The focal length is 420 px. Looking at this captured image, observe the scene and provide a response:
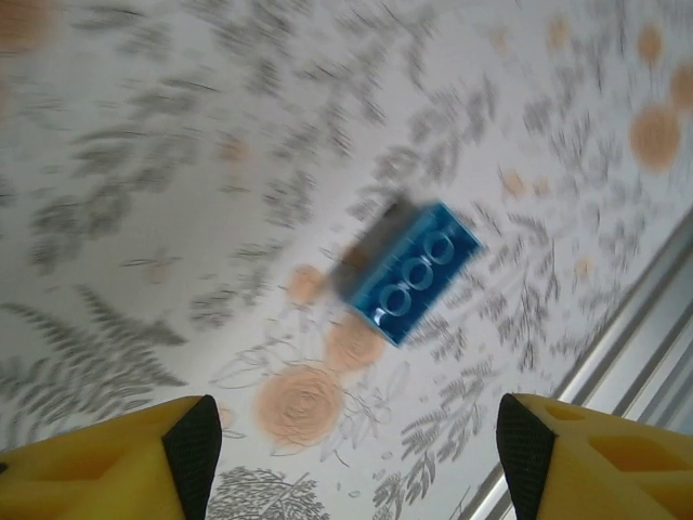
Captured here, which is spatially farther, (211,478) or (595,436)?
(211,478)

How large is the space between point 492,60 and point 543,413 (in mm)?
202

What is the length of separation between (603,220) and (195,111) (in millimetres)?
231

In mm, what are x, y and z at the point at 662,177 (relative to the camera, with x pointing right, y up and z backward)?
(194, 52, -259)

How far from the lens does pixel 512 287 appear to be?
0.23 metres

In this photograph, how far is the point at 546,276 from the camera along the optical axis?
239 millimetres

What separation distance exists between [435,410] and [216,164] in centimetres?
16.5

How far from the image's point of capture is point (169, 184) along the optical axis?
0.18 metres

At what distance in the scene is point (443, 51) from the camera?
0.706 feet

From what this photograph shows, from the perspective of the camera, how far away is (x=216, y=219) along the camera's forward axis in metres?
0.19

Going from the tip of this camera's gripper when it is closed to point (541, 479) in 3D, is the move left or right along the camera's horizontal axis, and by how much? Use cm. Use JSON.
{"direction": "right", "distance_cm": 3.2}

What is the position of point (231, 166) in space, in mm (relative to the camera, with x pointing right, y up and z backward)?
(-54, 42, -189)

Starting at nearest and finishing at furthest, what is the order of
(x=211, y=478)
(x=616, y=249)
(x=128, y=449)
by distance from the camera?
1. (x=128, y=449)
2. (x=211, y=478)
3. (x=616, y=249)

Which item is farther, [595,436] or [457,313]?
[457,313]

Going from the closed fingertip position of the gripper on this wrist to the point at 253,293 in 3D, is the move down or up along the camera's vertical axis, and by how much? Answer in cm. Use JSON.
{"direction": "up", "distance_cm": 1.9}

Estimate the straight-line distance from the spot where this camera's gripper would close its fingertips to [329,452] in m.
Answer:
0.13

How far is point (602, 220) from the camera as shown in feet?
0.81

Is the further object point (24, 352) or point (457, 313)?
point (457, 313)

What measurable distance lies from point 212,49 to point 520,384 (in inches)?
9.15

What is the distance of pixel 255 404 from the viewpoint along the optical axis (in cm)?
19.7

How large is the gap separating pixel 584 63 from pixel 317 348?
21.9 cm

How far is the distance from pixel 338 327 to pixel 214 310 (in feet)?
0.19

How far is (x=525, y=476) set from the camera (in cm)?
8.0

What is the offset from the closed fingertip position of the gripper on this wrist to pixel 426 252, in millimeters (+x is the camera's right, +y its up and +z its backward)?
(33, 38, -100)

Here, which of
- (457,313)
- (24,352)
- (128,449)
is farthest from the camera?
(457,313)

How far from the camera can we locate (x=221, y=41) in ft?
0.61

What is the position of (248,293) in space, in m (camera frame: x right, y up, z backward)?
(-0.047, -0.015, -0.194)
